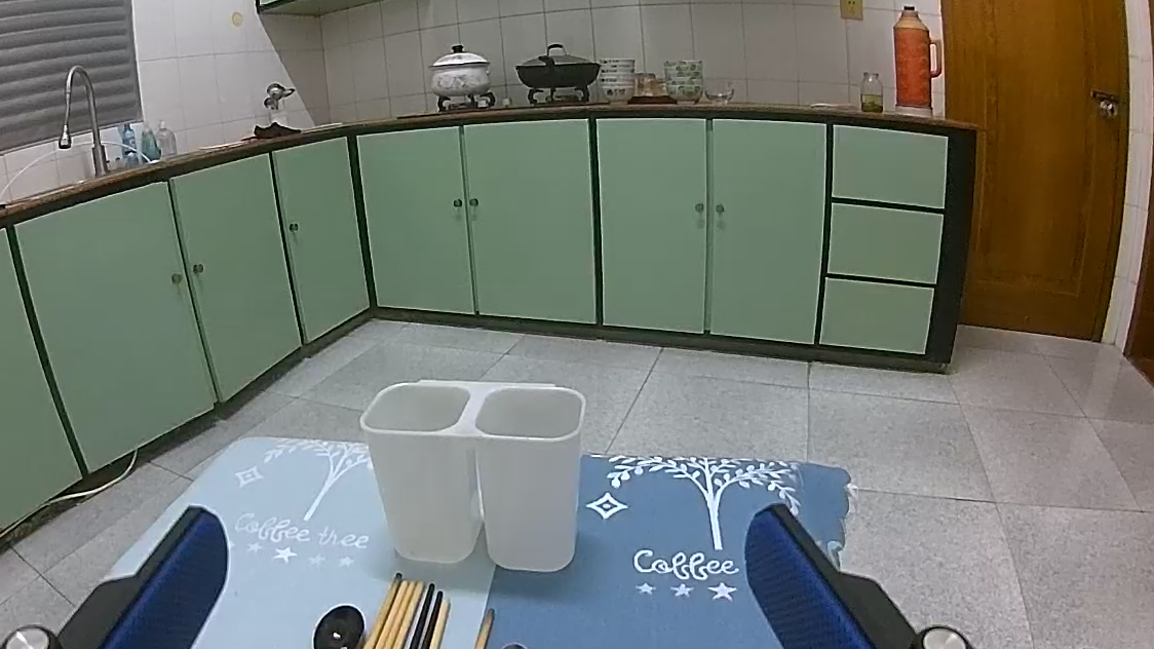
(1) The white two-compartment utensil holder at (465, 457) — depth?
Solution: 41.9 cm
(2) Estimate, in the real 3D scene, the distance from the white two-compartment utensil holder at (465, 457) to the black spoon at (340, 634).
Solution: 15.0 cm
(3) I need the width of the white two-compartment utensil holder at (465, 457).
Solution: 14.2 cm
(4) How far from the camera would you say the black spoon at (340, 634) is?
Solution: 38.3 cm
